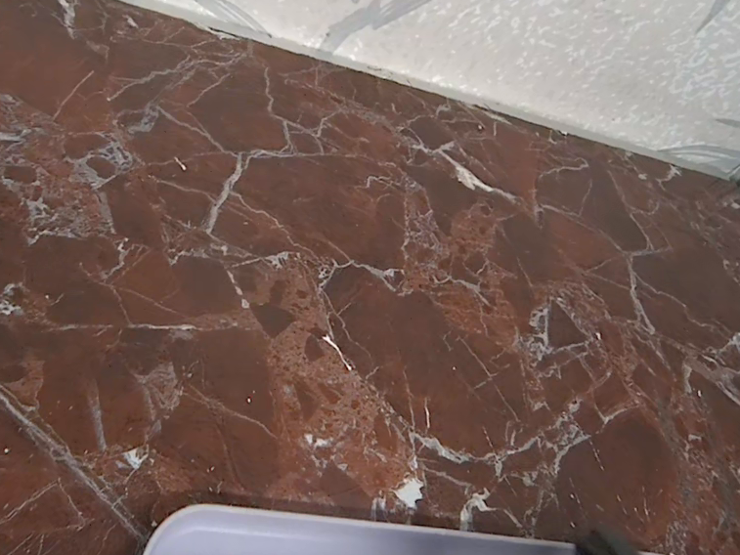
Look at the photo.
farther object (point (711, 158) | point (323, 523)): Point (711, 158).
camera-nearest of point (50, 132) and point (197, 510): Point (197, 510).
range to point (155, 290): 40 cm.
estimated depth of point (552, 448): 52 cm.
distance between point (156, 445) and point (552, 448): 29 cm.
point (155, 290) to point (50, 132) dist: 13 cm.
